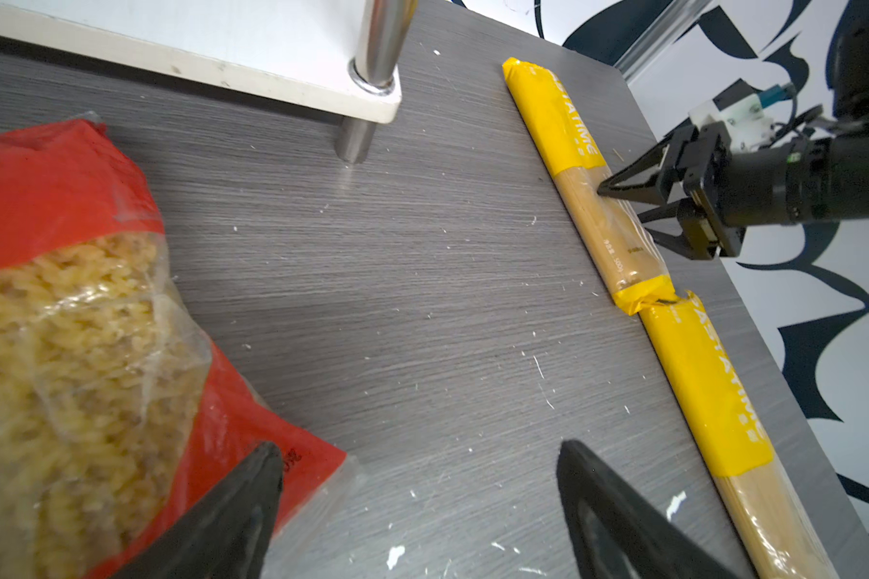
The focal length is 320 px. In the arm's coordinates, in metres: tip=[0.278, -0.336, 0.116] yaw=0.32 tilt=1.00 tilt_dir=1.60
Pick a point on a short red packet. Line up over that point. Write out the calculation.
Short red packet: pixel (67, 327)
Going straight down, the gripper lands at: (338, 461)
Error right in the picture ≈ -0.114 m
Error up in the picture ≈ 0.043 m
Picture right, in the arm's axes = (cos(yaw), sin(yaw)) = (cos(0.32), sin(0.32)) = (0.949, 0.315)
Picture up, in the arm's axes = (-sin(yaw), cos(yaw)) = (-0.315, 0.949)
Move = error right × picture right + error up × picture up = -0.114 × (0.949, 0.315) + 0.043 × (-0.315, 0.949) = (-0.122, 0.005) m
Target = tip + move = (0.278, -0.336) + (-0.122, 0.005) = (0.156, -0.331) m
Distance to move = √((-0.122)² + 0.005²) = 0.122 m
Lined up before the move (within 0.02 m)? 0.122 ≥ 0.02, so no
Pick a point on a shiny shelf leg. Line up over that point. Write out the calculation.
Shiny shelf leg: pixel (378, 45)
Going straight down, the gripper lands at: (338, 461)
Error right in the picture ≈ -0.017 m (as if seen from straight overhead; perspective puts the point's pixel right of the landing spot)
Error up in the picture ≈ 0.199 m
Picture right, in the arm's axes = (cos(yaw), sin(yaw)) = (cos(0.32), sin(0.32)) = (0.949, 0.315)
Picture up, in the arm's axes = (-sin(yaw), cos(yaw)) = (-0.315, 0.949)
Move = error right × picture right + error up × picture up = -0.017 × (0.949, 0.315) + 0.199 × (-0.315, 0.949) = (-0.079, 0.183) m
Target = tip + move = (0.278, -0.336) + (-0.079, 0.183) = (0.199, -0.153) m
Distance to move = √((-0.079)² + 0.183²) = 0.199 m
Lined up before the move (within 0.02 m)? 0.199 ≥ 0.02, so no
